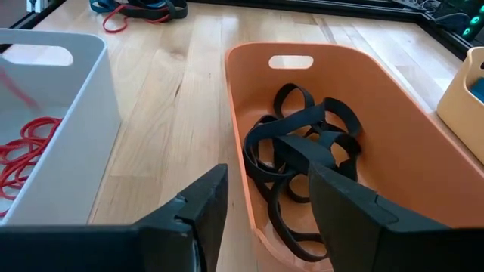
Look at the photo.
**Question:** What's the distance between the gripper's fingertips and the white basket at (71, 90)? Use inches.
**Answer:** about 9.0 in

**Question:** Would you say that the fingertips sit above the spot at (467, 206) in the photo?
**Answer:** yes

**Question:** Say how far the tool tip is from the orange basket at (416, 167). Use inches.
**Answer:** about 5.7 in

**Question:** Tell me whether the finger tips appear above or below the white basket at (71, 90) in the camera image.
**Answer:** below

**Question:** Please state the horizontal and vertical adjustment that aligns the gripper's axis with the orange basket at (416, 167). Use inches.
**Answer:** right by 4.9 in and down by 1.3 in

